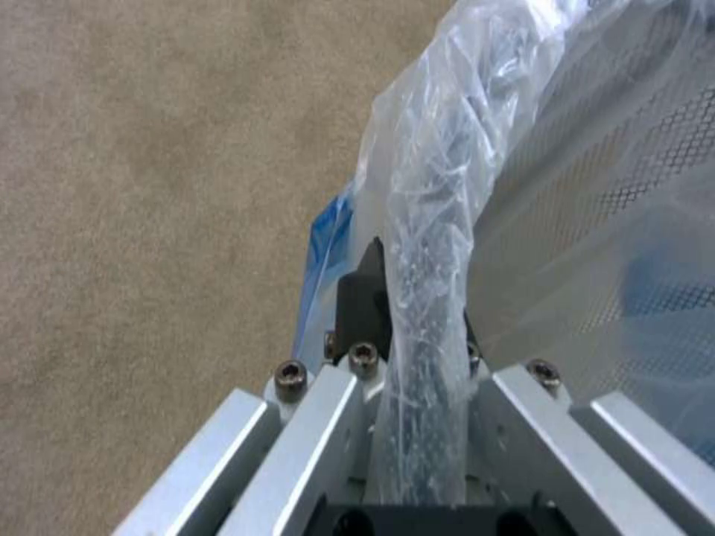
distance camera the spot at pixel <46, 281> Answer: Approximately 14.7 inches.
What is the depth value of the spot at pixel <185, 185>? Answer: Depth: 17.5 inches.
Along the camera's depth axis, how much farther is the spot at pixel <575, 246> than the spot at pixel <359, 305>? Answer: The spot at pixel <575, 246> sits 3.4 inches further back.
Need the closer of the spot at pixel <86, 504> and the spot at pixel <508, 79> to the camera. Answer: The spot at pixel <508, 79>, by the look of it.
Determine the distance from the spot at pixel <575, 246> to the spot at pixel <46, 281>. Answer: My estimate is 19.0 inches.
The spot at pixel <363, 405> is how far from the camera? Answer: About 3.8 inches from the camera.
